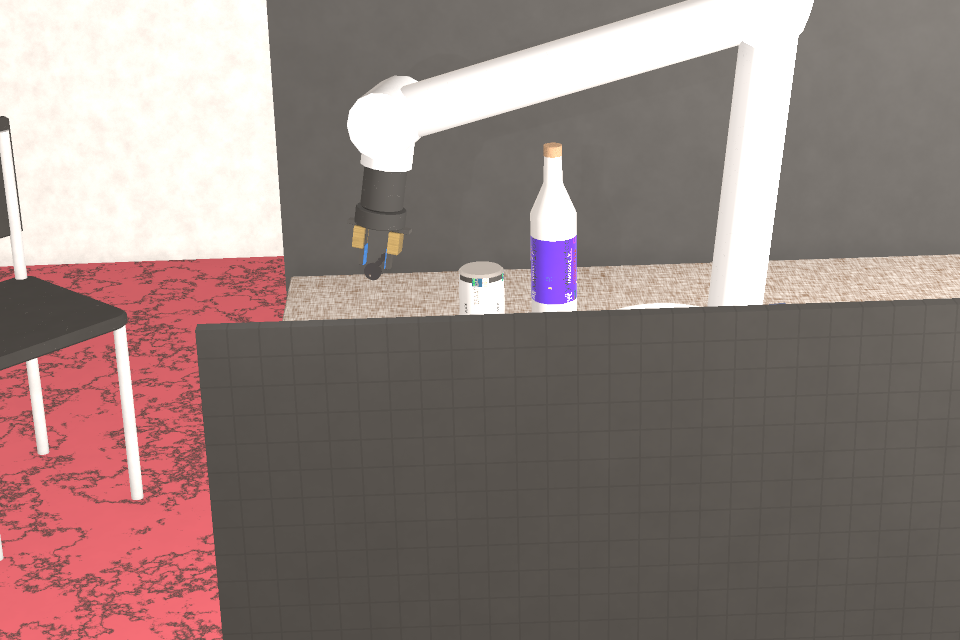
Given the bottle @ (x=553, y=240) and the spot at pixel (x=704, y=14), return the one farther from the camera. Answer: The bottle @ (x=553, y=240)
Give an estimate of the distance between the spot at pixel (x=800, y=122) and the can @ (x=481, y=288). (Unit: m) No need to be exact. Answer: 0.7 m
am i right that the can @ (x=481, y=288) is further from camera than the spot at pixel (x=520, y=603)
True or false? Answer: True
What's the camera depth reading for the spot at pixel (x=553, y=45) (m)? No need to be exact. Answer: 2.4 m
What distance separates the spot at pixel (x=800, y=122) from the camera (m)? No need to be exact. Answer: 3.1 m
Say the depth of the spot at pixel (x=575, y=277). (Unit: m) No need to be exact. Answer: 2.9 m
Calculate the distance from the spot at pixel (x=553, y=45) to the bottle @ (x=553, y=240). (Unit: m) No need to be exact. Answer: 0.5 m
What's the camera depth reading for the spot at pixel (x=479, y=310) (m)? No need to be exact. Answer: 2.8 m
